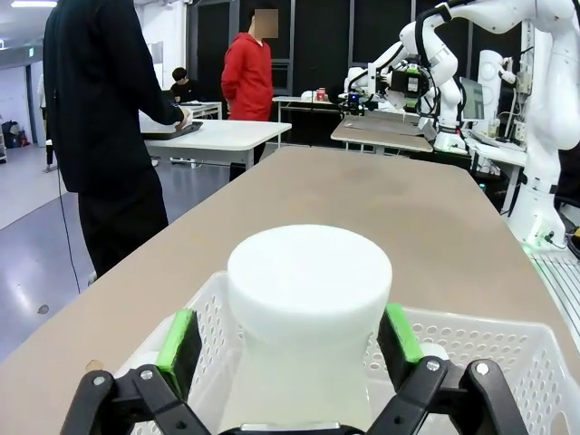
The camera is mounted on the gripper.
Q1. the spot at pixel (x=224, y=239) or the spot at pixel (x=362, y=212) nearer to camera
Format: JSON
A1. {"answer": "spot at pixel (x=224, y=239)"}

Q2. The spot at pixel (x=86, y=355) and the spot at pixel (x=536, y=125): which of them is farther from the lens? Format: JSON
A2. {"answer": "spot at pixel (x=536, y=125)"}

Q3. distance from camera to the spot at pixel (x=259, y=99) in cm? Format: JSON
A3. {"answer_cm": 237.3}

